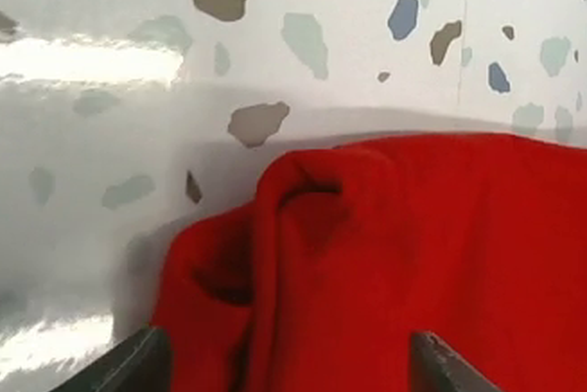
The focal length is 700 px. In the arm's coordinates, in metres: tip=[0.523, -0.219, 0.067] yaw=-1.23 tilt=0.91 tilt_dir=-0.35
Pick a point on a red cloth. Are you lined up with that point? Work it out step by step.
Red cloth: at (503, 243)
Where the gripper would land if lowered vertically: (200, 303)
Error right in the image ≈ 0.126 m
Error up in the image ≈ -0.001 m
Image right, in the arm's axes = (cos(yaw), sin(yaw)) = (cos(-1.23), sin(-1.23)) = (0.334, -0.942)
Image up, in the arm's axes = (-sin(yaw), cos(yaw)) = (0.942, 0.334)
Move = error right · image right + error up · image up = 0.126 · (0.334, -0.942) + (-0.001) · (0.942, 0.334) = (0.041, -0.119) m
Goal = tip + move = (0.523, -0.219) + (0.041, -0.119) = (0.564, -0.338) m
Distance to move = √(0.041² + (-0.119)²) = 0.126 m
Lined up (within 0.02 m)? 0.126 ≥ 0.02, so no
